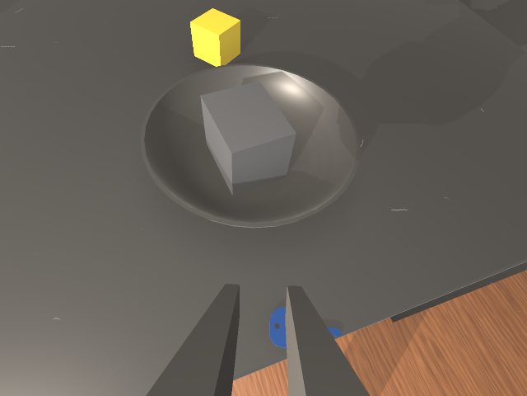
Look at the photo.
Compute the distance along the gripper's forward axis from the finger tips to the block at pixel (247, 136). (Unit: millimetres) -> It's 134 mm.
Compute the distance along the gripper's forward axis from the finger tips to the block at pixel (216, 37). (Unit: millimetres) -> It's 278 mm.
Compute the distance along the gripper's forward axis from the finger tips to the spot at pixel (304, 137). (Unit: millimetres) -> It's 211 mm.
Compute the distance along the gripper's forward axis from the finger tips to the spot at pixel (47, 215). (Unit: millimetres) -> It's 130 mm.
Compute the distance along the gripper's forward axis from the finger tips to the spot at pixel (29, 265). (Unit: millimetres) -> It's 98 mm.
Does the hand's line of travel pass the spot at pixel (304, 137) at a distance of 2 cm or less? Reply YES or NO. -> NO.
